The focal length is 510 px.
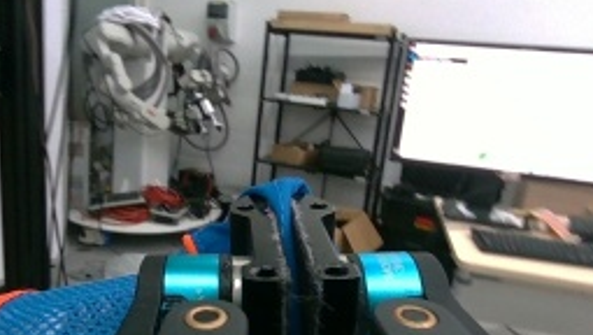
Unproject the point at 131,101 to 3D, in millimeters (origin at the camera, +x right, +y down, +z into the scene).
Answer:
(-852, -343, 2546)

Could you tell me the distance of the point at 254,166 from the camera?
3.161 m

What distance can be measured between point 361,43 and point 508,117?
5.636ft

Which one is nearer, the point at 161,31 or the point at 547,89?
the point at 547,89

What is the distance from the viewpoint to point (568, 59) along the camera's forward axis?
150.4cm

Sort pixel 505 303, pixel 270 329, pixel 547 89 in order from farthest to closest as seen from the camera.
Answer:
pixel 505 303 > pixel 547 89 > pixel 270 329

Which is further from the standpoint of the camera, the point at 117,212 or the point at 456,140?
the point at 117,212

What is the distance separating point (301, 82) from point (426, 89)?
1652 mm

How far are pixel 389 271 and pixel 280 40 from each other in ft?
10.888

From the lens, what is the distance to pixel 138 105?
2.587 meters

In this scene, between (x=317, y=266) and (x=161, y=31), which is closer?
(x=317, y=266)

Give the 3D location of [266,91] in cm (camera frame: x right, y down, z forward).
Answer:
(-20.8, -48.7, 333.9)

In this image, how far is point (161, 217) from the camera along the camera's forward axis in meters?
2.771

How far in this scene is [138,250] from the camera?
2640 millimetres

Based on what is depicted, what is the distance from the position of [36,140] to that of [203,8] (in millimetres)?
2554

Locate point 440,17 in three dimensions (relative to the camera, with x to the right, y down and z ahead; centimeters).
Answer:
(76.6, -81.0, 296.0)

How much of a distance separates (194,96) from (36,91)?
1853 millimetres

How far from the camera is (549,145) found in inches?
60.71

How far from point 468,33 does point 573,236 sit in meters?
1.643

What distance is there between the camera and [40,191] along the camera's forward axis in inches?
44.83

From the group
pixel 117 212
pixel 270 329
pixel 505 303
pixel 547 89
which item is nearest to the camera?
pixel 270 329

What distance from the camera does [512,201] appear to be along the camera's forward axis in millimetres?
2311

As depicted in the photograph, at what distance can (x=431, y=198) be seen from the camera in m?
2.819
